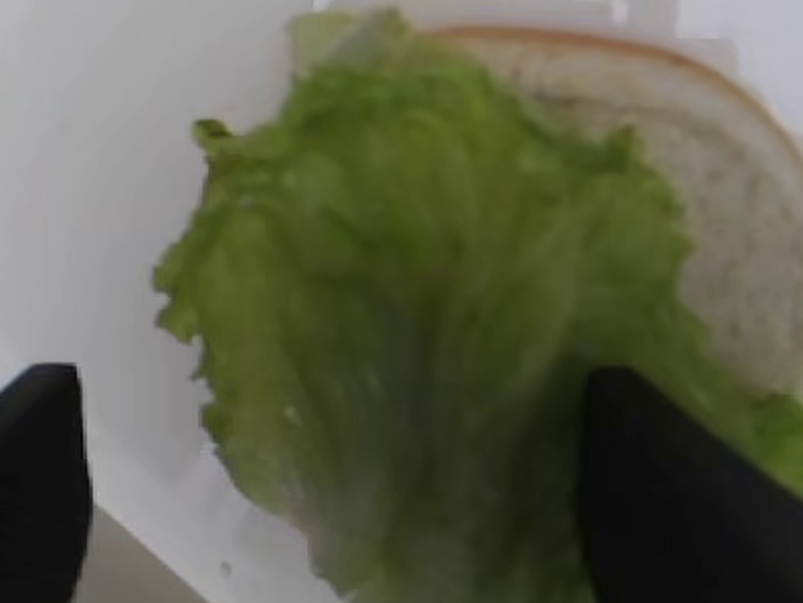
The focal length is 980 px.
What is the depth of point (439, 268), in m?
0.119
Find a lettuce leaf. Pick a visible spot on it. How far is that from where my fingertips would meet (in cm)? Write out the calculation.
Where the fingertips would meet: at (333, 443), depth ≈ 11.9 cm
Lettuce leaf: at (407, 266), depth ≈ 12.0 cm
Ahead = object depth - fingertip depth = 12.0 - 11.9 = 0.1 cm
Right of the fingertips ≈ 0.9 cm
Down from the fingertips ≈ -2.1 cm
Distance = √(ahead² + right² + down²) = √(0.1² + 0.9² + (-2.1)²) = 2.3 cm
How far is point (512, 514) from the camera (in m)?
0.122
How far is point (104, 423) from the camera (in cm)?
18.3
